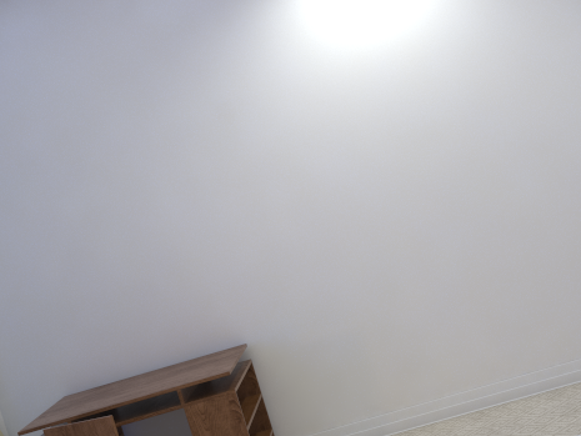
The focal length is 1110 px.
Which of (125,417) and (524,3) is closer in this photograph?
(125,417)

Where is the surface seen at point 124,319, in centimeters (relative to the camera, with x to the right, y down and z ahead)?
(-78, 47, 515)

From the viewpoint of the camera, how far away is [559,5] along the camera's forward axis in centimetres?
499

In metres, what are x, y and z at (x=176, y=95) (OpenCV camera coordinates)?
(-0.52, -0.56, 5.10)

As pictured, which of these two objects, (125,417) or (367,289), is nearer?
(125,417)

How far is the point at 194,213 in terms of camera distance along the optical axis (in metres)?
5.11

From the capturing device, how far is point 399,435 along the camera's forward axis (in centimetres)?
503

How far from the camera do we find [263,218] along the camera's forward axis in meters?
5.09

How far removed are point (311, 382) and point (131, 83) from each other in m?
1.61

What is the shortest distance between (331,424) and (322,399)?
0.13 metres

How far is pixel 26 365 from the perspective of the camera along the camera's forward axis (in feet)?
17.0

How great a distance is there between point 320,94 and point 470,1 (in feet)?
2.56

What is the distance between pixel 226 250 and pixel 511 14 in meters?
1.66

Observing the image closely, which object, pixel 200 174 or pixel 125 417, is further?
pixel 200 174

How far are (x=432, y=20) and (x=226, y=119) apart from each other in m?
1.03

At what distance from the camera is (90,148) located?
5.12m

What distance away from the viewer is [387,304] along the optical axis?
5078 millimetres

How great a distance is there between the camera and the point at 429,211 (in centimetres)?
505

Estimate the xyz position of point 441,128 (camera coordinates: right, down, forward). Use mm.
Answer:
(682, -404, 5036)

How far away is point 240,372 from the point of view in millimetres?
4757

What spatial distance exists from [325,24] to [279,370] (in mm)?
1595
